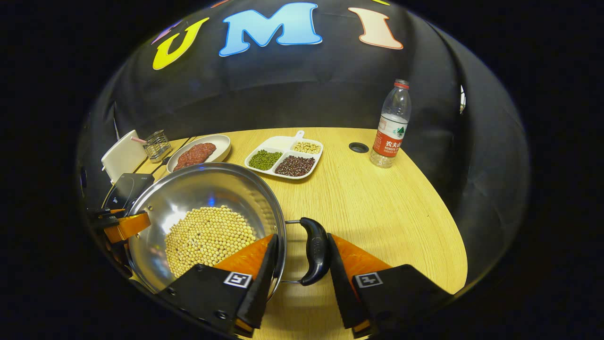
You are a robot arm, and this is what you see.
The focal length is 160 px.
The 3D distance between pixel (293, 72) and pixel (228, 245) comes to 54.1 centimetres.
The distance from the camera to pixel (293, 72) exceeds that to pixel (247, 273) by 32.0 centimetres.
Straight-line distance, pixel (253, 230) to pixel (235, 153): 29.0 centimetres.
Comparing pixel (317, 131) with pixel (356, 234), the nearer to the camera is pixel (356, 234).
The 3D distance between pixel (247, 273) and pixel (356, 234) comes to 16.6 centimetres.
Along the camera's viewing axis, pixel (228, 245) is 16.9 centimetres out.
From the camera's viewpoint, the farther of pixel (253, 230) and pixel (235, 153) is pixel (235, 153).
